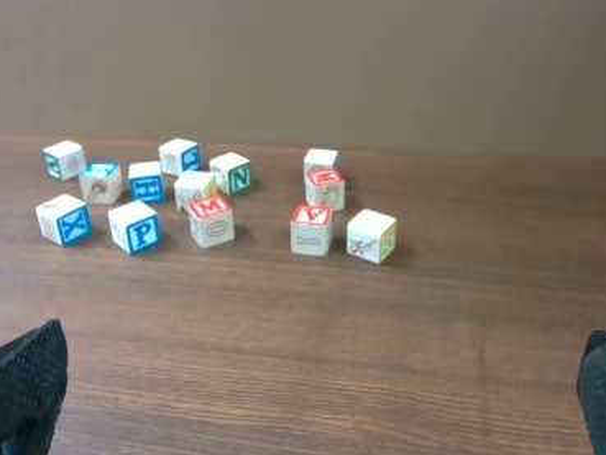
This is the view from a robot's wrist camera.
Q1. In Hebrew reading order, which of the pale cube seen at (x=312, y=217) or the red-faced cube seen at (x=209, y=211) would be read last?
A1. The red-faced cube.

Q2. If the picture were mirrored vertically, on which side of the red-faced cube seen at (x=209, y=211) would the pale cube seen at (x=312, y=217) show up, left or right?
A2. Right.

